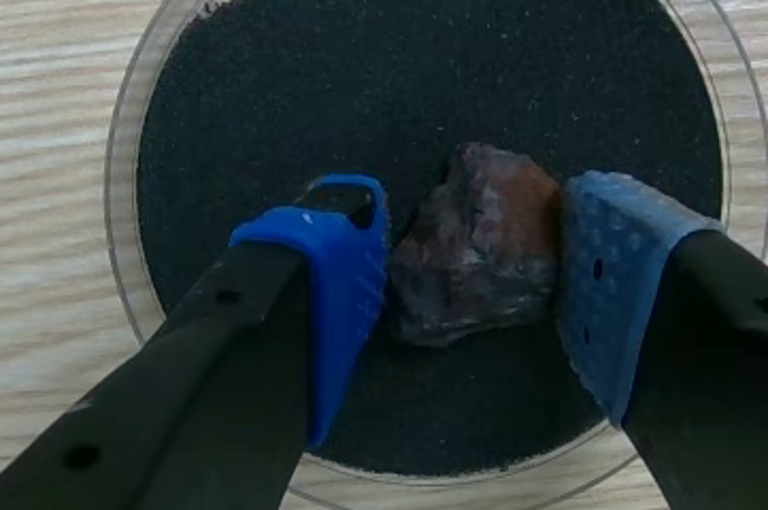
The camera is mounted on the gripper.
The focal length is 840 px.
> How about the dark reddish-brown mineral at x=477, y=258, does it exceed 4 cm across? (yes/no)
No.
